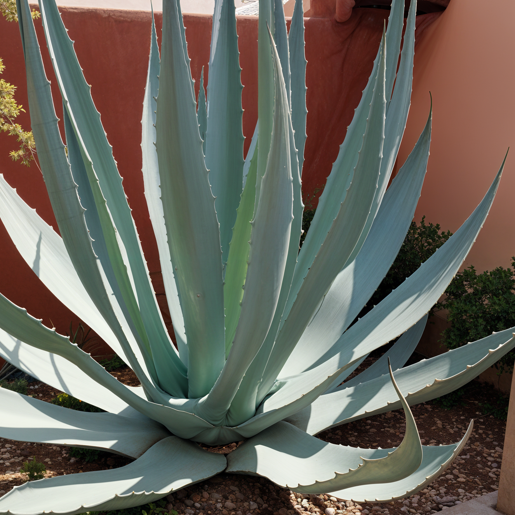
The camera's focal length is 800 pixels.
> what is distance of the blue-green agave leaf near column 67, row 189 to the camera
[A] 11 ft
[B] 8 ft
B
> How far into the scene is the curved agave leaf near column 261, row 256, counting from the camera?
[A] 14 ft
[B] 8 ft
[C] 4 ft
B
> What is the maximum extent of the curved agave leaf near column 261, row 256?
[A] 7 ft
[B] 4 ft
B
